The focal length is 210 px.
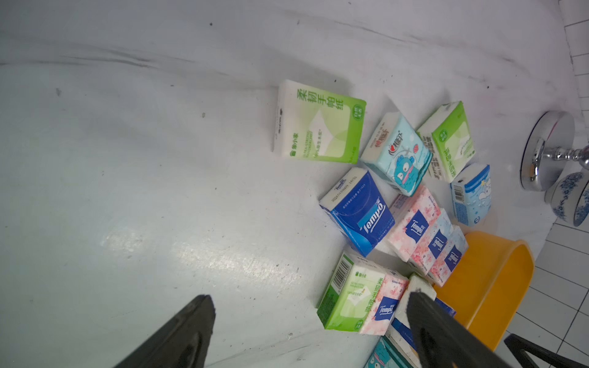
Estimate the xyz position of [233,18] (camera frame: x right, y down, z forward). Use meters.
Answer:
(-0.046, -0.106, 0.140)

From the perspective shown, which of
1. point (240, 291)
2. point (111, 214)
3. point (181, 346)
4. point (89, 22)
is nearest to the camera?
point (181, 346)

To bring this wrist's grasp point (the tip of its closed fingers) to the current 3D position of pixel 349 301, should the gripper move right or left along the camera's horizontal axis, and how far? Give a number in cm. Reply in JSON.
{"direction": "right", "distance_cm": 5.0}

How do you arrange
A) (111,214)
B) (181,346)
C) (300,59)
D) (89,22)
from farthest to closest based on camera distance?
(300,59), (111,214), (89,22), (181,346)

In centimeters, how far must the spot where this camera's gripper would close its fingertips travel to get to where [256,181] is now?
10.2

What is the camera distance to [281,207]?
19.0cm

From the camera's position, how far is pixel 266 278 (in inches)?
7.92

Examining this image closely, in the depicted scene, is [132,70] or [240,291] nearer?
[132,70]

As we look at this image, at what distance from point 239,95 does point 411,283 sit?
0.270 meters

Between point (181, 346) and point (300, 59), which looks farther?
point (300, 59)

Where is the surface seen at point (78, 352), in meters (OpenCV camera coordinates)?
(-0.159, 0.112, 0.146)

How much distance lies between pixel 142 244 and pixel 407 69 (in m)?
0.282

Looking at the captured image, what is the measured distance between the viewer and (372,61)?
196 millimetres

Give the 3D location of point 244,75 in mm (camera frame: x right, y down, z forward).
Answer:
(-42, -74, 152)

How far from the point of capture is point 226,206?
0.552ft

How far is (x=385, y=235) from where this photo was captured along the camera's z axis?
0.218 metres

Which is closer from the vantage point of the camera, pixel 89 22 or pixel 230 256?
pixel 89 22

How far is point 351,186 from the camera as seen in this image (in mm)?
189

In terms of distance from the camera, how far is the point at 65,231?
128 mm

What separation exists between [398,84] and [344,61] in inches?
2.78

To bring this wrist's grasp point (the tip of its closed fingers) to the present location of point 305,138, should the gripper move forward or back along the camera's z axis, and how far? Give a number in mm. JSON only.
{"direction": "forward", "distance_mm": 59}

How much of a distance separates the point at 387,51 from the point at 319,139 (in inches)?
4.70

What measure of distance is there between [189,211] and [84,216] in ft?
0.194

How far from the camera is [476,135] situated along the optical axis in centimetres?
30.3

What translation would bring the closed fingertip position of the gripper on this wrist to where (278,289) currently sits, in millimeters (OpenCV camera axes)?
(-24, 51, 116)

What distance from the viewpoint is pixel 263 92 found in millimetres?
160

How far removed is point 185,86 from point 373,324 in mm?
292
